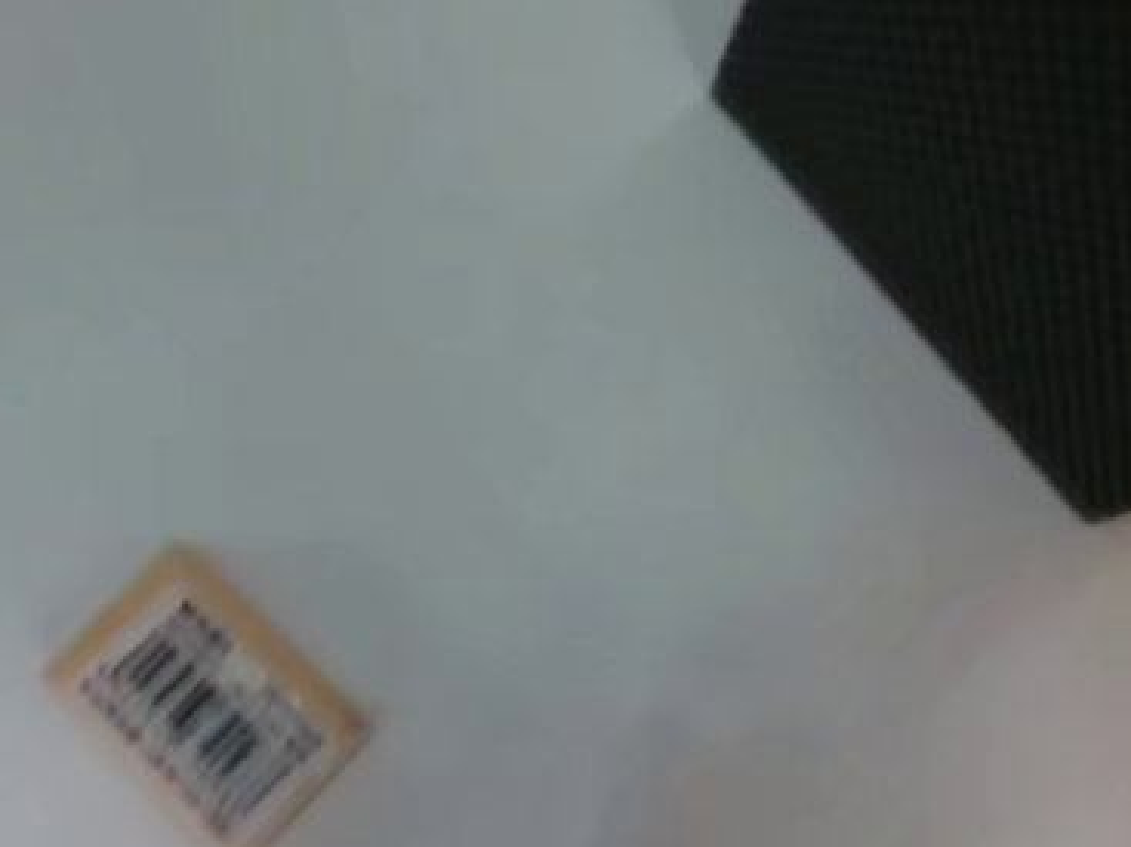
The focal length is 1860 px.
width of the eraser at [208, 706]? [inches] Approx. 0.9 inches.
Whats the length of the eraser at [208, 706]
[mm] Approx. 32 millimeters.
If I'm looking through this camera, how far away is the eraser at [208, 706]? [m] Approx. 0.213 meters.
